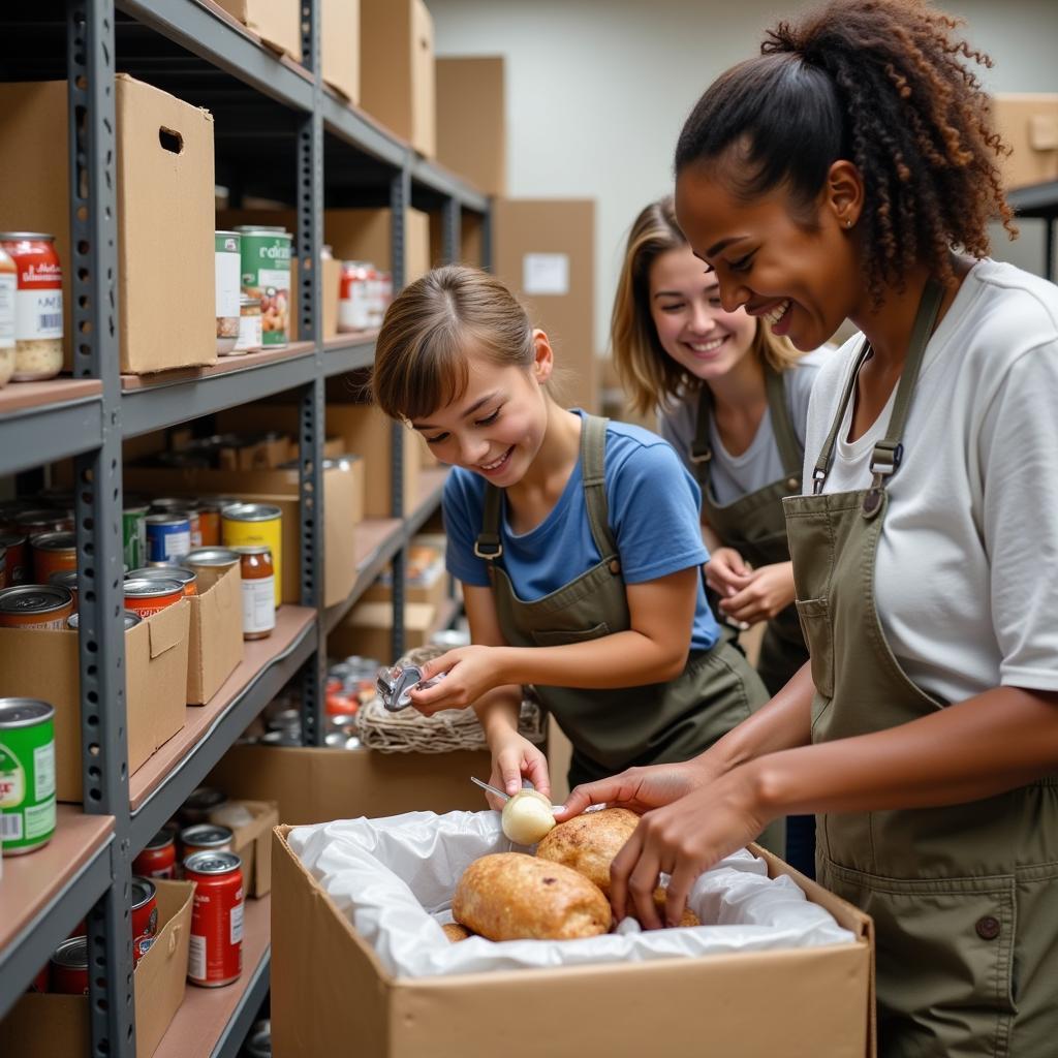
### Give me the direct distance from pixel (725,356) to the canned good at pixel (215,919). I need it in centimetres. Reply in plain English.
Straight-line distance, pixel (725,356) to the canned good at pixel (215,919): 91.0 centimetres.

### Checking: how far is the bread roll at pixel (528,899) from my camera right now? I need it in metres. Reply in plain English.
From the viewpoint of this photo, the bread roll at pixel (528,899) is 1.480 metres away.

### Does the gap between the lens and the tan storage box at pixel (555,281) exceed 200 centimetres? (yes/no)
yes

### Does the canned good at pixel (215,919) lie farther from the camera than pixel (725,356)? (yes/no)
no

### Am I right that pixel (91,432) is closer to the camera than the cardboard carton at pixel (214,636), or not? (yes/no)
yes

